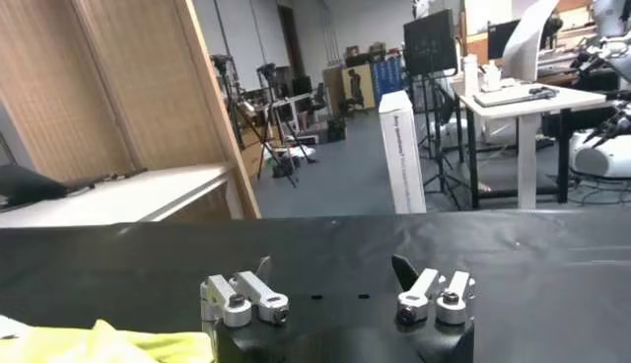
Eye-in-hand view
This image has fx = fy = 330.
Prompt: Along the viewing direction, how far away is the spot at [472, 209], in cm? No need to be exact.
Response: 213

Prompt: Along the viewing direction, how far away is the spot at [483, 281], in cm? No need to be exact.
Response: 38

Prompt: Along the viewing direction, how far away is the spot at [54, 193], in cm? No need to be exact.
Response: 144

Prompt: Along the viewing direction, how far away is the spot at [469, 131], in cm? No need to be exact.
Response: 198

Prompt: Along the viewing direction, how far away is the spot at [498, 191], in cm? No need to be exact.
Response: 217

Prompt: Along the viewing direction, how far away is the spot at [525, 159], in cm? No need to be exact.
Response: 128

